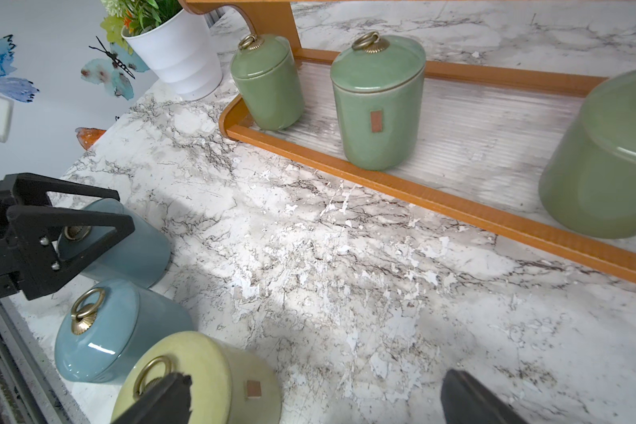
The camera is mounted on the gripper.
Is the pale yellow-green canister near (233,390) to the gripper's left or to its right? left
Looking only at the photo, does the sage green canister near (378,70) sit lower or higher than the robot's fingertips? higher
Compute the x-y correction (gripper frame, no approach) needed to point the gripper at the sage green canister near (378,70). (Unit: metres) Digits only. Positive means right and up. (0.052, 0.101)
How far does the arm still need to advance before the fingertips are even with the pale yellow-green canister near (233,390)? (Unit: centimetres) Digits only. 3.9
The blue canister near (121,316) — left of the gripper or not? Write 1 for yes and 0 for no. 1
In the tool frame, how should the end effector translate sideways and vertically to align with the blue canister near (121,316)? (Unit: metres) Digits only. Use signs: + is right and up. (-0.144, -0.054)
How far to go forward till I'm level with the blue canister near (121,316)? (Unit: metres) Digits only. 0.093
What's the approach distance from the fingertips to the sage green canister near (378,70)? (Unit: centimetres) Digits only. 18.2
